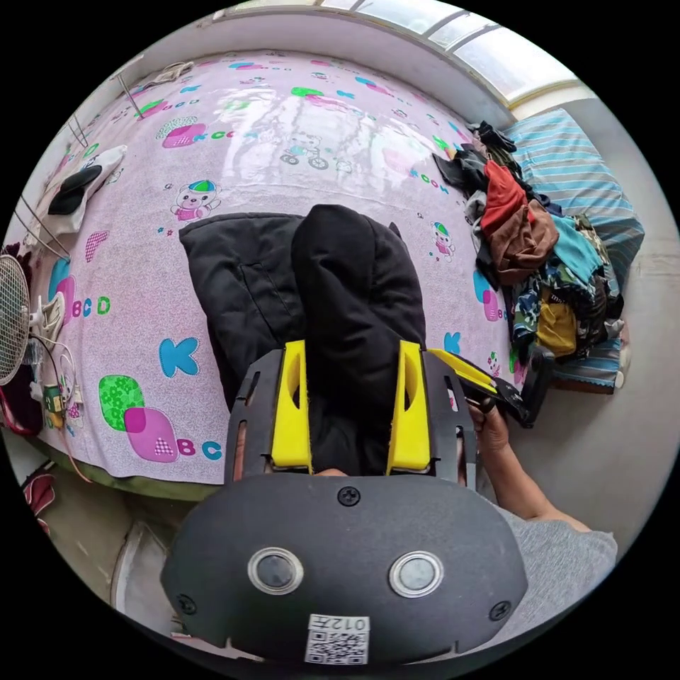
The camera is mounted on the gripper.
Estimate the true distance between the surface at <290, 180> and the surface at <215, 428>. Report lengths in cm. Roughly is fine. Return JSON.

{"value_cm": 53}

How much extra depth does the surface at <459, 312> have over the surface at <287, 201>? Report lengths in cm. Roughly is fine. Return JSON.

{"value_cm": 18}

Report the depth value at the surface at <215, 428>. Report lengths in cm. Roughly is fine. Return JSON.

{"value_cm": 30}

